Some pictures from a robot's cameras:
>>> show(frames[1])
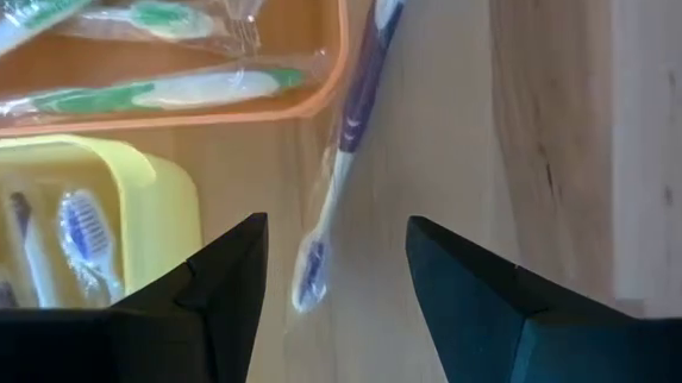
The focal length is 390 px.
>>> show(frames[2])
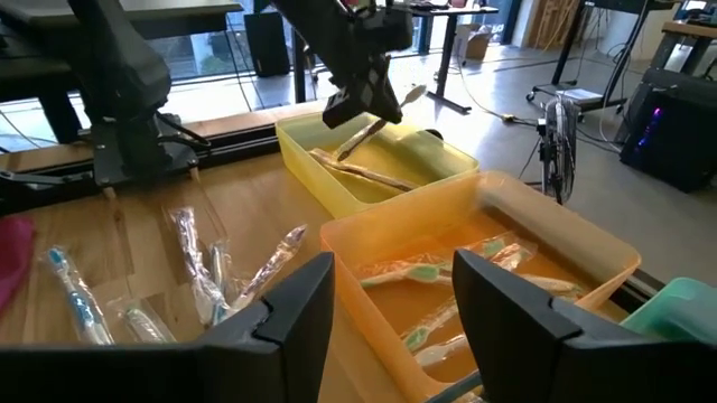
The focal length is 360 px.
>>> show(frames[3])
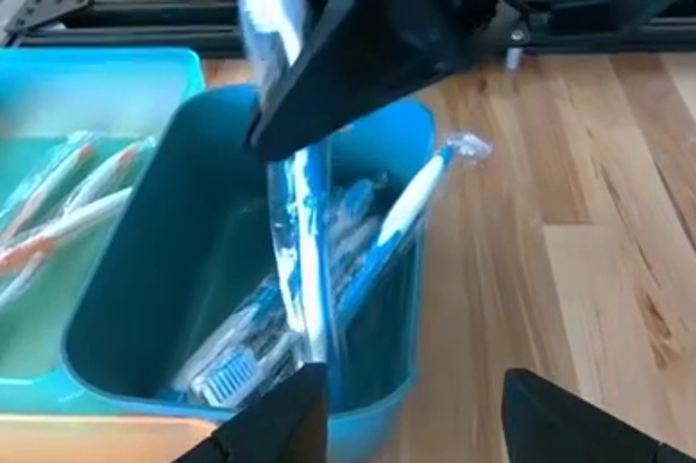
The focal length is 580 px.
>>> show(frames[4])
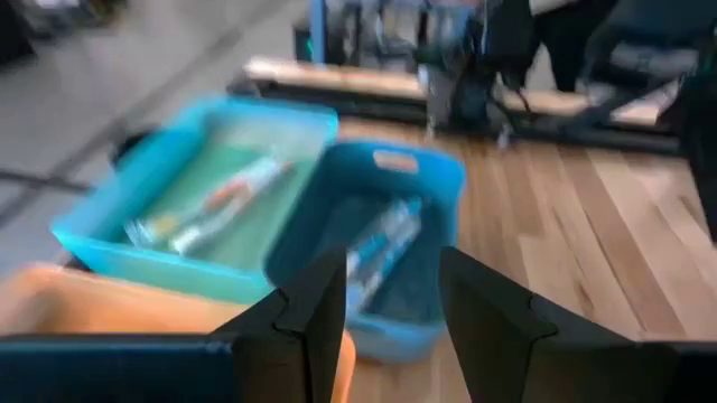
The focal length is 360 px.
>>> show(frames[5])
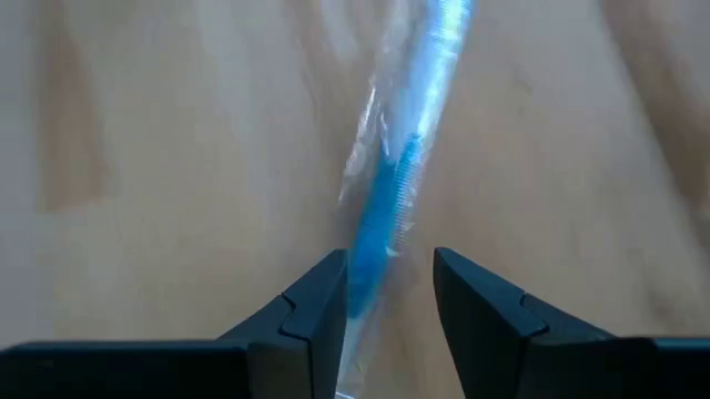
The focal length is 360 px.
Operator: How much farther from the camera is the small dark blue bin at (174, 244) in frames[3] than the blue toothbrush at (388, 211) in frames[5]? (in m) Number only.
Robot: 0.199
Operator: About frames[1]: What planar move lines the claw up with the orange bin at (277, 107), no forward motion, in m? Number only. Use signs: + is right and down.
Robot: -0.021, -0.025
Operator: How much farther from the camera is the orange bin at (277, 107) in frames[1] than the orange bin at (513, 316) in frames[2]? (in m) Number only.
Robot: 0.091
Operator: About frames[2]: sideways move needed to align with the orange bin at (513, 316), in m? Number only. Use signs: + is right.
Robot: +0.019
